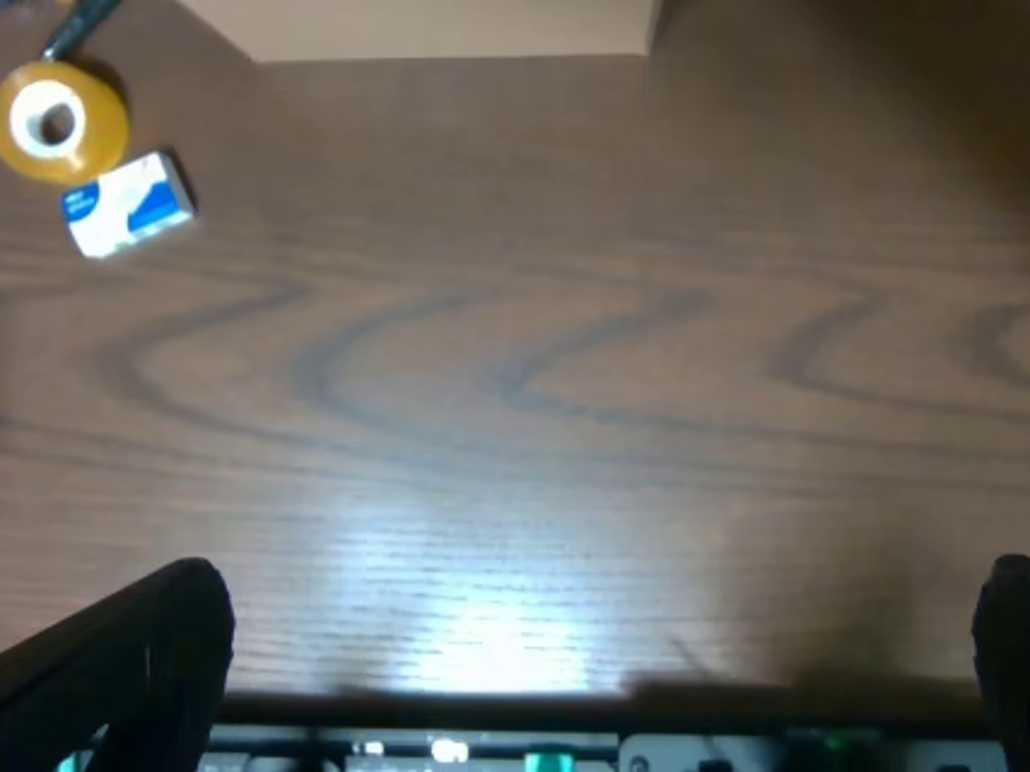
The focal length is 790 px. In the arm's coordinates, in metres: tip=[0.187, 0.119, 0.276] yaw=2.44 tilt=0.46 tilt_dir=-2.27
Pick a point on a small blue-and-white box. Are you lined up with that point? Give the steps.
Small blue-and-white box: pixel (129, 203)
Going straight down, the gripper lands at: (595, 426)
Gap right in the picture ≈ -0.221 m
Gap up in the picture ≈ 0.104 m
Picture right, in the arm's axes = (cos(yaw), sin(yaw)) = (cos(2.44), sin(2.44)) = (-0.764, 0.645)
Picture up, in the arm's axes = (-sin(yaw), cos(yaw)) = (-0.645, -0.764)
Move = gap right · picture right + gap up · picture up = -0.221 · (-0.764, 0.645) + 0.104 · (-0.645, -0.764) = (0.102, -0.222) m
Goal = tip + move = (0.187, 0.119) + (0.102, -0.222) = (0.289, -0.103) m
Distance to move = √(0.102² + (-0.222)²) = 0.244 m
Lined up (within 0.02 m)? 0.244 ≥ 0.02, so no
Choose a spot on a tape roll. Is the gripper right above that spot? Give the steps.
Tape roll: pixel (59, 131)
Going straight down, the gripper lands at: (595, 426)
Gap right in the picture ≈ -0.262 m
Gap up in the picture ≈ 0.141 m
Picture right, in the arm's axes = (cos(yaw), sin(yaw)) = (cos(2.44), sin(2.44)) = (-0.764, 0.645)
Picture up, in the arm's axes = (-sin(yaw), cos(yaw)) = (-0.645, -0.764)
Move = gap right · picture right + gap up · picture up = -0.262 · (-0.764, 0.645) + 0.141 · (-0.645, -0.764) = (0.109, -0.277) m
Goal = tip + move = (0.187, 0.119) + (0.109, -0.277) = (0.296, -0.158) m
Distance to move = √(0.109² + (-0.277)²) = 0.298 m
Lined up (within 0.02 m)? 0.298 ≥ 0.02, so no
